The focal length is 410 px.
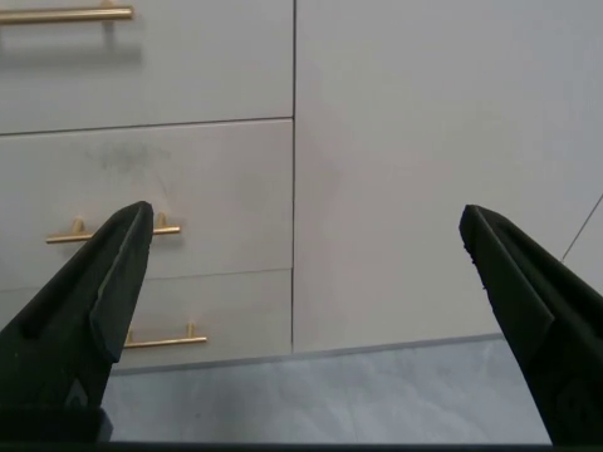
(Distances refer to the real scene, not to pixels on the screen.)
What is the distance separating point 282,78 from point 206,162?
0.392ft

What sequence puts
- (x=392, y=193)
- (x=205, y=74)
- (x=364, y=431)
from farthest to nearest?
(x=364, y=431) > (x=392, y=193) > (x=205, y=74)

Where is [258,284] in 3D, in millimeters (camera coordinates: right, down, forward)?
(-63, 84, 596)

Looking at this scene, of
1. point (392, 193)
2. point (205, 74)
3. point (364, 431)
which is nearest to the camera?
point (205, 74)

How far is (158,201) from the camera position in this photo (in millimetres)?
460

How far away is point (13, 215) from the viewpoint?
17.26 inches

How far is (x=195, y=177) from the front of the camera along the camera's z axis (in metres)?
0.444

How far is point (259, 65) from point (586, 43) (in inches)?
12.36

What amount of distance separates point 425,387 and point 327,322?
242 mm

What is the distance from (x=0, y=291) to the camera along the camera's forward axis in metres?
0.523

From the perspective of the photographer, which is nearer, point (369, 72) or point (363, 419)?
point (369, 72)

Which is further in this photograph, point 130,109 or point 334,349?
point 334,349

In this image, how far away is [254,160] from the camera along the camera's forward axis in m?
0.441

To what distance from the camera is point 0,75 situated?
33.6 cm

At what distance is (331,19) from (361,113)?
0.333 ft

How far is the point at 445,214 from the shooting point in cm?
55.1

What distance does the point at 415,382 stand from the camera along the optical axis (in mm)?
775

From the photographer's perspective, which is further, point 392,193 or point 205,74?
point 392,193

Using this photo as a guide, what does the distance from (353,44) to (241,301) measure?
0.397 m

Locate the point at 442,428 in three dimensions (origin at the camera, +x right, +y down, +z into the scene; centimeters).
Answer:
(24.6, 35.5, 73.0)

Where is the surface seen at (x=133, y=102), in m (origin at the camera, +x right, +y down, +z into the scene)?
(-0.156, -0.116, 0.374)

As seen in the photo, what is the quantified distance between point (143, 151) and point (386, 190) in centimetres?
28.2

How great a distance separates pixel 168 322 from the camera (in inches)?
24.59
